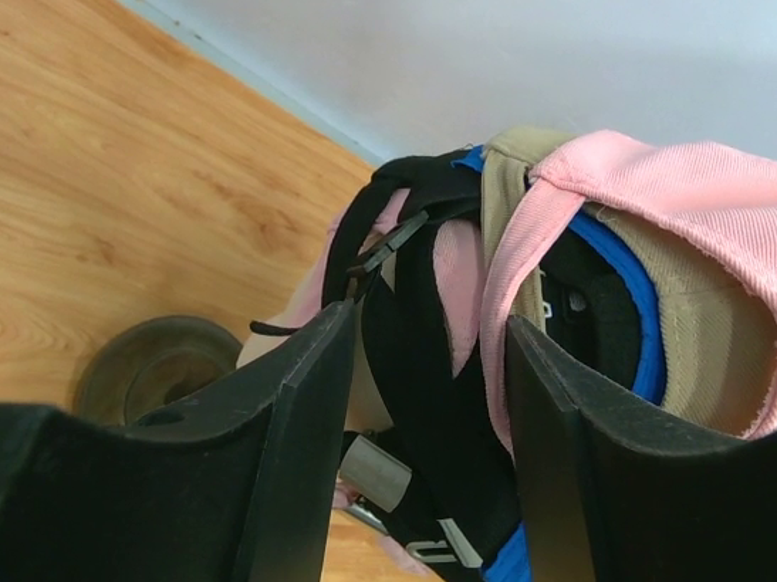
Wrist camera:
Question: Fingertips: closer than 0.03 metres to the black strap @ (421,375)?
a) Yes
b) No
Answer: a

